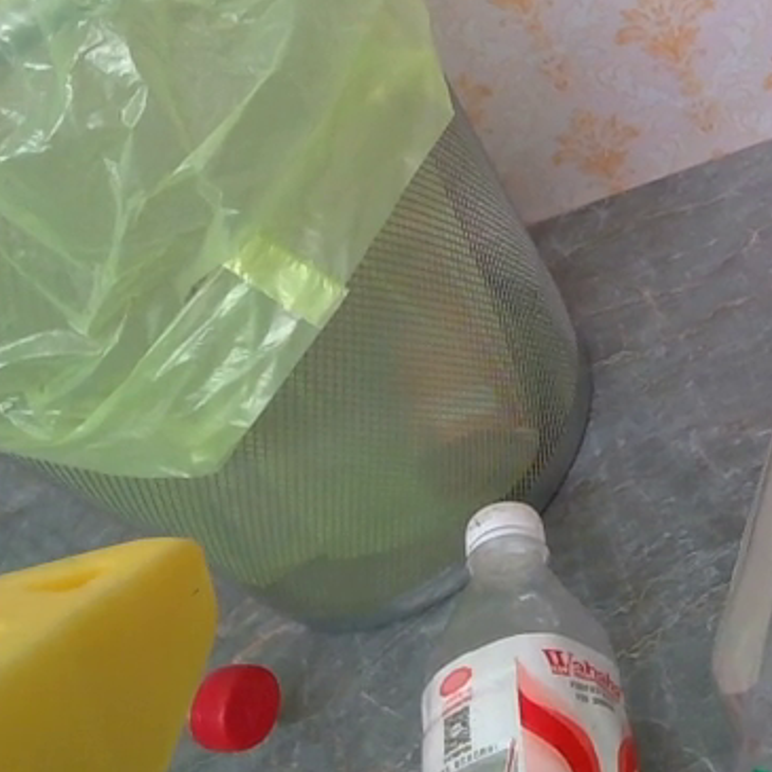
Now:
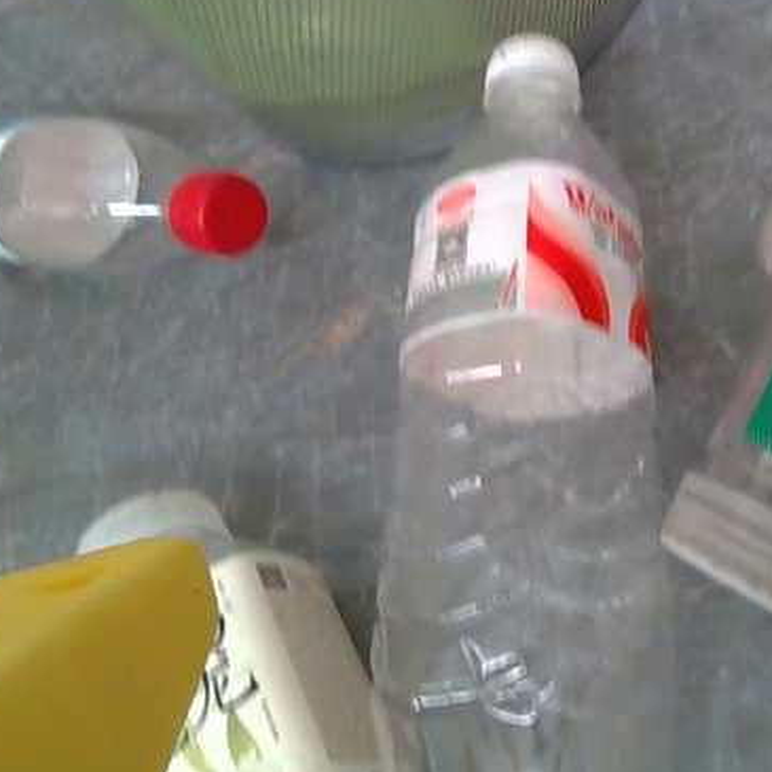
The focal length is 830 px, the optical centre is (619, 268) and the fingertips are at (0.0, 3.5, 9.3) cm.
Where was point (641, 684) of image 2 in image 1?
out of view
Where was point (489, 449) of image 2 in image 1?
out of view
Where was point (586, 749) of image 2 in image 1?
out of view
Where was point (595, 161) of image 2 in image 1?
[567, 613]
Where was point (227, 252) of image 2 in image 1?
[245, 747]
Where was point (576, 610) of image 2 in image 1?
out of view
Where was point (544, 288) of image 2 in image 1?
[540, 760]
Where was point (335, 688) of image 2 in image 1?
out of view
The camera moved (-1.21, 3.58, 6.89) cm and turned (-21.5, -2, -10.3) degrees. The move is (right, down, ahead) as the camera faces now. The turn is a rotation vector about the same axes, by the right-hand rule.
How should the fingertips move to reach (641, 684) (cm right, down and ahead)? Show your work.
In image 1: out of view, so can't triangulate
Depth ≈ 20.3 cm
Right of the camera = (x - centre x) × depth / focal length = (641 - 619) × 20.3 / 830 = 0.5 cm
Down from the camera = (y - centre y) × depth / focal length = (684 - 268) × 20.3 / 830 = 10.2 cm
Offset = (right, down, depth) - fingertips = (0.5, 10.2, 20.3) - (0.0, 3.5, 9.3) = (0.5, 6.7, 11.0) cm
Between the fingers? no
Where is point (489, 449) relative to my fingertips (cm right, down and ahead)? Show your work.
In image 1: out of view, so can't triangulate
Depth ≈ 20.1 cm
Right of the camera = (x - centre x) × depth / focal length = (489 - 619) × 20.1 / 830 = -3.1 cm
Down from the camera = (y - centre y) × depth / focal length = (449 - 268) × 20.1 / 830 = 4.4 cm
Offset = (right, down, depth) - fingertips = (-3.1, 4.4, 20.1) - (0.0, 3.5, 9.3) = (-3.1, 0.9, 10.8) cm
Between the fingers? no
